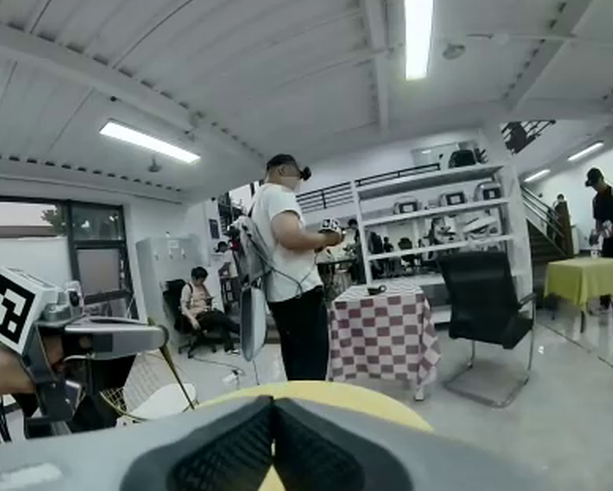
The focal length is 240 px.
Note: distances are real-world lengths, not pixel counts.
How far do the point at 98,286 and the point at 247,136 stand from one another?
3.451 m

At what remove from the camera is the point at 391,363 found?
1.553 metres

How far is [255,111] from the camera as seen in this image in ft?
9.495

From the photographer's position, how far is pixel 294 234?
1.257m

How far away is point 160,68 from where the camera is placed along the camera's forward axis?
1740 mm

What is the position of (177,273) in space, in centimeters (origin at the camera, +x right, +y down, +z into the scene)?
(-224.2, 46.0, 377.7)

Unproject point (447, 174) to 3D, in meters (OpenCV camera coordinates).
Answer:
(1.828, -0.940, 2.948)

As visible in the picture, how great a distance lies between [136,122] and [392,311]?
3.287 m

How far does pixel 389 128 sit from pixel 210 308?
406.4 cm

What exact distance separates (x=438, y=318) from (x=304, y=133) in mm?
3323

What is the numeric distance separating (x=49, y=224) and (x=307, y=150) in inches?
172.86

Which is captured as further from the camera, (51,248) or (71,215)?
(71,215)

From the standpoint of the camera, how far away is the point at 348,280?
5971 mm

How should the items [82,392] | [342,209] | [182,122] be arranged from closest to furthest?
[82,392] < [182,122] < [342,209]

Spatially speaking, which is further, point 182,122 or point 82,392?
point 182,122

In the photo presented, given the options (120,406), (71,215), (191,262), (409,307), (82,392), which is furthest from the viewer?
(191,262)

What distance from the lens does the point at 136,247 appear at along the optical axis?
3455 mm

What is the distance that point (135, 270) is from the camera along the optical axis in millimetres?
3563

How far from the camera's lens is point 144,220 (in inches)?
151.82

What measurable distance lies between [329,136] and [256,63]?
208.4 cm

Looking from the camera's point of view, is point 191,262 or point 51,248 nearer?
point 51,248

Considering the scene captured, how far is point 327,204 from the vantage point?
906.9 centimetres

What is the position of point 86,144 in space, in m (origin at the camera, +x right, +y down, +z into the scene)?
(-2.730, -1.426, 2.236)
